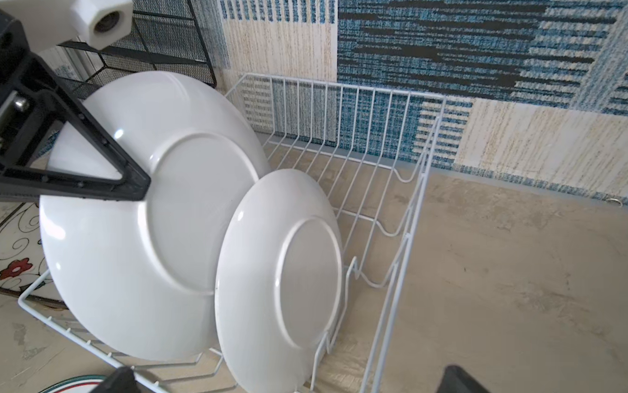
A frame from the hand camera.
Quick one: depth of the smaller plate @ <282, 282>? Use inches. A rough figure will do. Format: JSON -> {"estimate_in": 10}
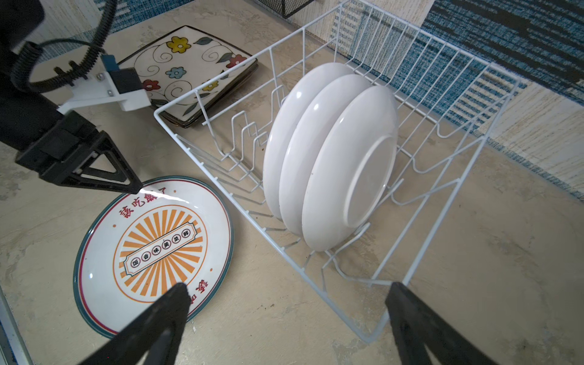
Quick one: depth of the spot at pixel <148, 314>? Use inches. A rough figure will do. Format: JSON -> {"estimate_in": 3}
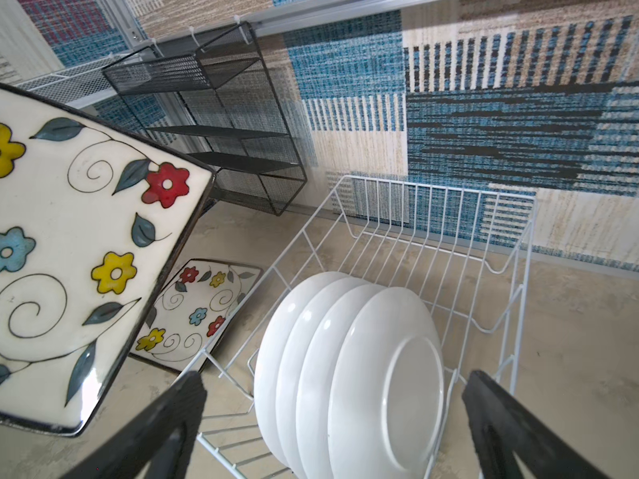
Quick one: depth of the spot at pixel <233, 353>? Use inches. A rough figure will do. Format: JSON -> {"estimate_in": 18}
